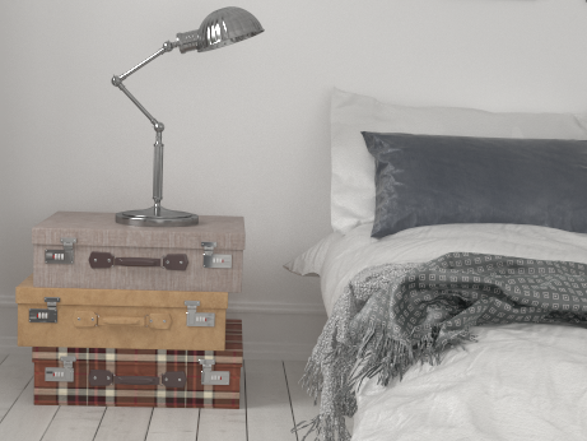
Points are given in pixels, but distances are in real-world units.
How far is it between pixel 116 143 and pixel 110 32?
15.7 inches

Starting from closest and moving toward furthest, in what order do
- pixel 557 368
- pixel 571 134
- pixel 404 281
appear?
1. pixel 557 368
2. pixel 404 281
3. pixel 571 134

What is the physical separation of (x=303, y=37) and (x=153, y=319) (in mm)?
1252

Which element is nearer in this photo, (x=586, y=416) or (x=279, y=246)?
(x=586, y=416)

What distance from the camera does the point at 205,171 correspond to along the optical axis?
4.14 metres

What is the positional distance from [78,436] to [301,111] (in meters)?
1.53

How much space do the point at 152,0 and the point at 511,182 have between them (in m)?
1.46

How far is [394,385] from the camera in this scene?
227cm

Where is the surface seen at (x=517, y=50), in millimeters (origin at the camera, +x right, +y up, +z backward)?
(824, 625, -4154)

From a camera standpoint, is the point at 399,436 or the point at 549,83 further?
the point at 549,83

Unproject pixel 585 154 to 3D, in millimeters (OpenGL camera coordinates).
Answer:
(958, 215, -3712)

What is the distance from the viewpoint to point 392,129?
3862 millimetres

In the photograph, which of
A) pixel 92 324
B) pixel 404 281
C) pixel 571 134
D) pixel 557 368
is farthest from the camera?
pixel 571 134

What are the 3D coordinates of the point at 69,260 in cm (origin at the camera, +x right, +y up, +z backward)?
(-68, -12, -343)

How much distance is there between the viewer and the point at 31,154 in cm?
410

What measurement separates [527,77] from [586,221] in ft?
2.72

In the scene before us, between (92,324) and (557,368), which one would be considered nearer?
(557,368)

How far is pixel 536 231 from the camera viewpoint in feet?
11.3

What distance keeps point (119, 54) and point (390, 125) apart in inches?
40.3

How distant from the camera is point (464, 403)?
1.92 m

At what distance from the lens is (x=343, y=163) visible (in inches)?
151

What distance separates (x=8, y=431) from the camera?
3206 millimetres

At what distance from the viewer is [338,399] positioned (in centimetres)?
264
